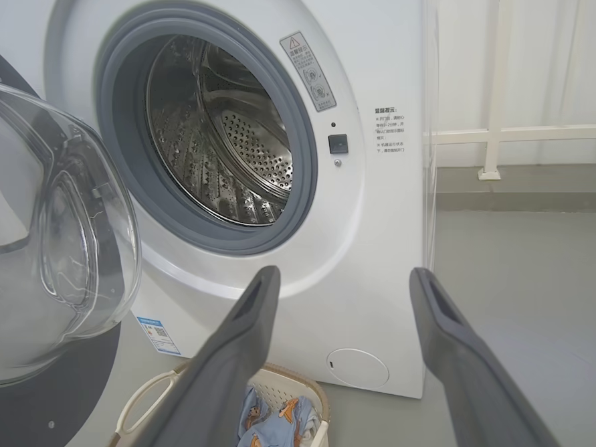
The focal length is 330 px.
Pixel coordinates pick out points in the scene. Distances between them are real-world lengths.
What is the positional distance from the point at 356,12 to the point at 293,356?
508 mm

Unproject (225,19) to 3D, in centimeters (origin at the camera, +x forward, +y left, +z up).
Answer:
(34.6, 7.5, 20.9)

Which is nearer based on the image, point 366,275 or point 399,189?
point 399,189

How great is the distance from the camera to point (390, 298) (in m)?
0.429

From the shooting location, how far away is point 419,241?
369mm

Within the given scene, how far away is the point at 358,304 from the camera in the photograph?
45.6 cm

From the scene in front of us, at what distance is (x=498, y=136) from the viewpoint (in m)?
0.935

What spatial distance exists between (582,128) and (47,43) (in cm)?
122.3

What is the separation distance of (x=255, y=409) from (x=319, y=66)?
48.8 centimetres

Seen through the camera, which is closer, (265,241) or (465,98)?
(265,241)

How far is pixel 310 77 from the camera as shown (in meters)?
0.342

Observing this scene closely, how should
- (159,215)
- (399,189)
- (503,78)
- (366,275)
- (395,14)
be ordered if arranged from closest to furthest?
(395,14)
(399,189)
(366,275)
(159,215)
(503,78)

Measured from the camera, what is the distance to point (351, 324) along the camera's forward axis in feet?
1.580

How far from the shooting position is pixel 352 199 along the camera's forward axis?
395mm

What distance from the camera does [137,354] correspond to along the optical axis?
76.6cm

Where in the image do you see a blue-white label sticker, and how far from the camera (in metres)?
(160,333), 0.697 metres

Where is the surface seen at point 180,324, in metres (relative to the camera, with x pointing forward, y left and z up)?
(0.647, 0.221, -0.192)

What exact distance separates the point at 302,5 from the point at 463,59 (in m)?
0.806
